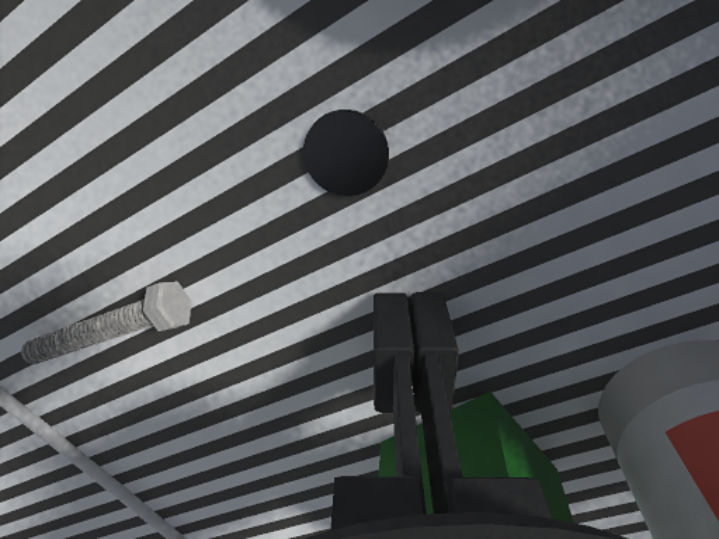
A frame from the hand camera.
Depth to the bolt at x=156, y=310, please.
120 millimeters
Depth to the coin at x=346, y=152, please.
105 millimeters
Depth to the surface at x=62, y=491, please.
188 millimeters
